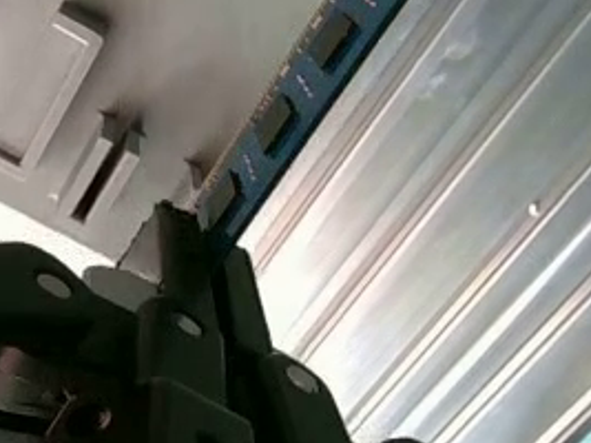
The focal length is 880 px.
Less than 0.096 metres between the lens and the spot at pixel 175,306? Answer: No
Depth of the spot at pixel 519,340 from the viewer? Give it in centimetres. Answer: Maybe 37.7 centimetres.
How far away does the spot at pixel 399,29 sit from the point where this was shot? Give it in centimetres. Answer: Roughly 32.0 centimetres.
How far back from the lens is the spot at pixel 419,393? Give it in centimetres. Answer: Roughly 38.4 centimetres.
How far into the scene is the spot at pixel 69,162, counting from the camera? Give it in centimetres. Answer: The camera is 31.3 centimetres from the spot at pixel 69,162.
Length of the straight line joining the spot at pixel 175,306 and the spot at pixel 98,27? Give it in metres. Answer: The distance is about 0.191 metres.
